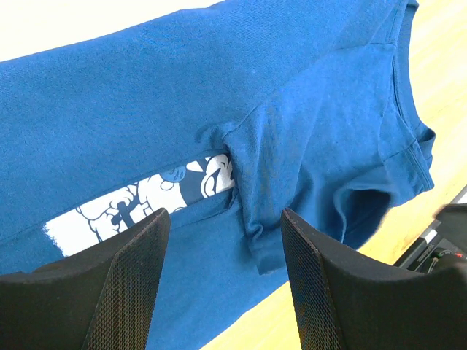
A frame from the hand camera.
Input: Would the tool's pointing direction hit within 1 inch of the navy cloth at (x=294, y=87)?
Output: No
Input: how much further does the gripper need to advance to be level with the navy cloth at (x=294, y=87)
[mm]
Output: 105
